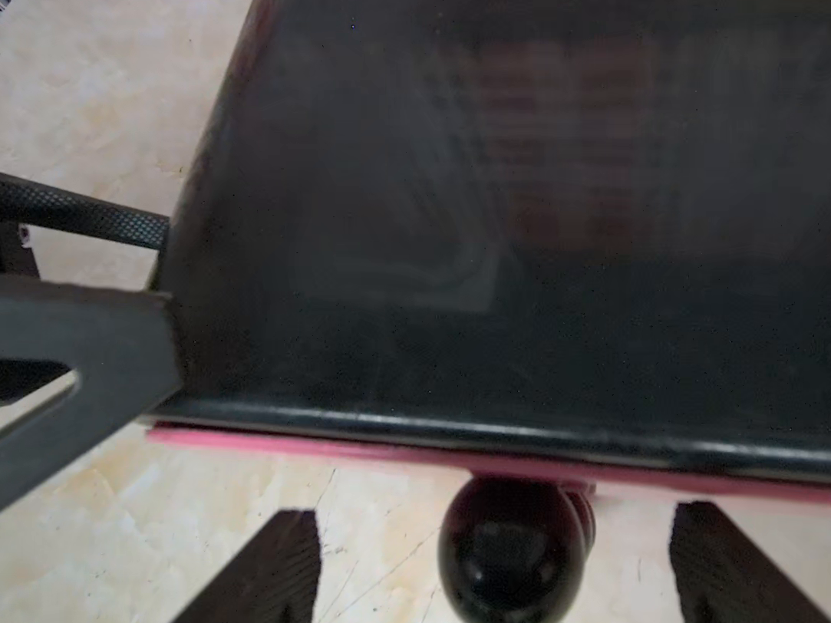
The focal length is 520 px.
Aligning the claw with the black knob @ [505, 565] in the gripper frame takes 0.3 centimeters to the right and 1.1 centimeters down.
